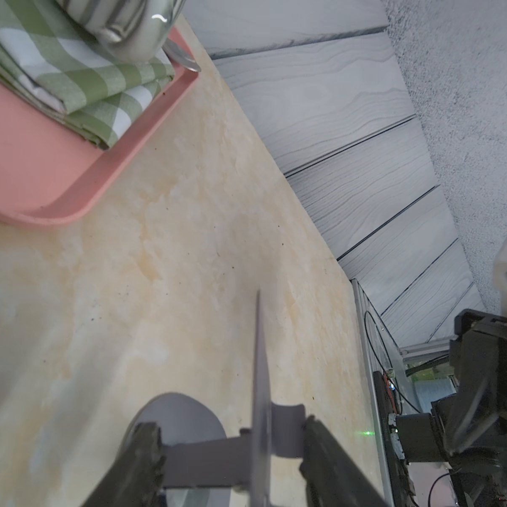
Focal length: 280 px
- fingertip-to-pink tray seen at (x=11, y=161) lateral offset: 4 in left
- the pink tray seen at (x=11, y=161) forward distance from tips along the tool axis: 3 in
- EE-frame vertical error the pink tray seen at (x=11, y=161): 3 in up
